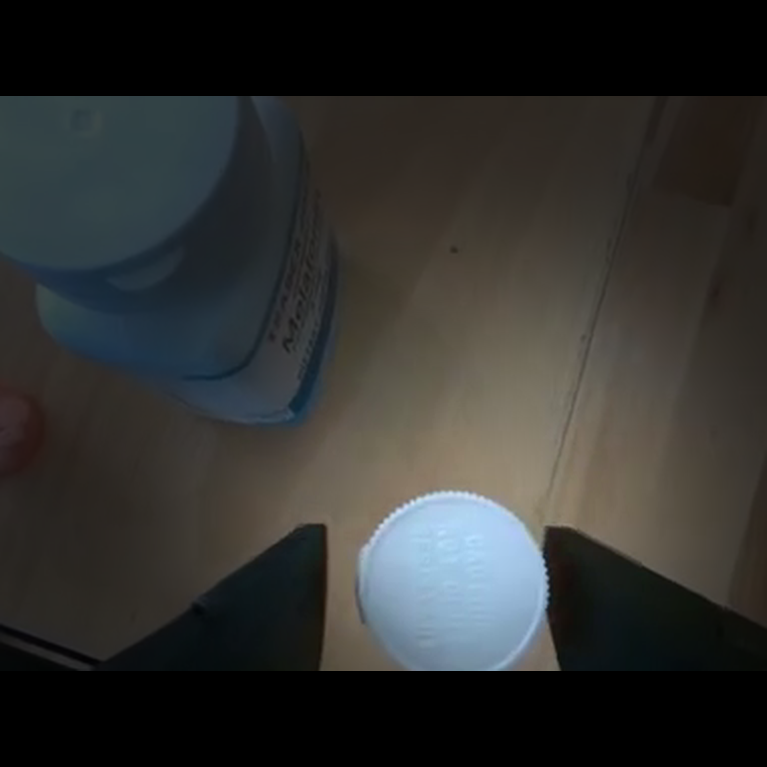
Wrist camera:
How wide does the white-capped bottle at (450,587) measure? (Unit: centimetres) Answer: 2.6 cm
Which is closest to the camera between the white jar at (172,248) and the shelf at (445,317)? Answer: the white jar
